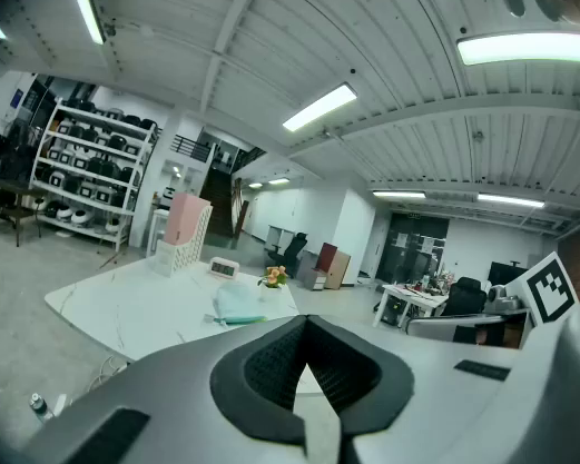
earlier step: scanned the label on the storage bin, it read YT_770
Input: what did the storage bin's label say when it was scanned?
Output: it said YT_770
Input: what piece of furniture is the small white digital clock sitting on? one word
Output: table
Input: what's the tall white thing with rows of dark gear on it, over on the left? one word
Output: shelf
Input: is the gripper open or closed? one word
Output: open
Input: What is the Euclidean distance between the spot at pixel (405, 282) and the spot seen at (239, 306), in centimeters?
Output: Roughly 226 centimeters.
